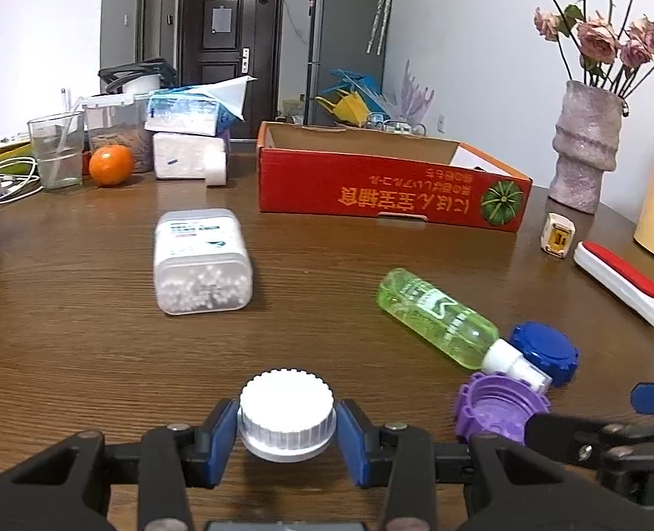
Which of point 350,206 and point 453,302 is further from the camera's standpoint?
point 350,206

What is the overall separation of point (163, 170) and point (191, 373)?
15.85 inches

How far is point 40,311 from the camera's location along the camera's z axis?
245 millimetres

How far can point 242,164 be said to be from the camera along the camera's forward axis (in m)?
0.641

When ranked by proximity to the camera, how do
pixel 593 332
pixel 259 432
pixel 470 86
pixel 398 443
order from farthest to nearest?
pixel 470 86 → pixel 593 332 → pixel 259 432 → pixel 398 443

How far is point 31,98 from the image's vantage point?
2176mm

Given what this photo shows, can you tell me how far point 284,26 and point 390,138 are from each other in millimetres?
4409

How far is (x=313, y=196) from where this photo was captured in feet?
1.459

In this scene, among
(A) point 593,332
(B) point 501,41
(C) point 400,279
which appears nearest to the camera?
(C) point 400,279

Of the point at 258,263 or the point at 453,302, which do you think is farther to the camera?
the point at 258,263

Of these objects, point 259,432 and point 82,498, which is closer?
point 82,498

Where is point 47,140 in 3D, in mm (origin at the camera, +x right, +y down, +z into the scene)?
(-377, -184, 459)

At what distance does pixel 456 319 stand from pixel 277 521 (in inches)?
6.15

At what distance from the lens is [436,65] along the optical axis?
6.611 ft

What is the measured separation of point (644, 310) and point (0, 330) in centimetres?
55.9

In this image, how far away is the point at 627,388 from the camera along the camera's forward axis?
0.238 metres

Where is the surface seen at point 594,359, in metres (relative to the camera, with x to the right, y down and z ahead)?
(0.210, 0.066, 0.268)

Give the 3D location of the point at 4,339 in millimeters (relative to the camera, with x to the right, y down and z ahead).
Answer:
(-215, 44, 212)

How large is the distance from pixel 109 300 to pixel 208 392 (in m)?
0.122

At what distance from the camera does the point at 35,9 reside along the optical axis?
188.8 centimetres

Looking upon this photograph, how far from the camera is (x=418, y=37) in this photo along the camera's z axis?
7.328ft

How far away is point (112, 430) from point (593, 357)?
0.329 m

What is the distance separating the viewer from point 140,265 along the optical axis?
31.9cm
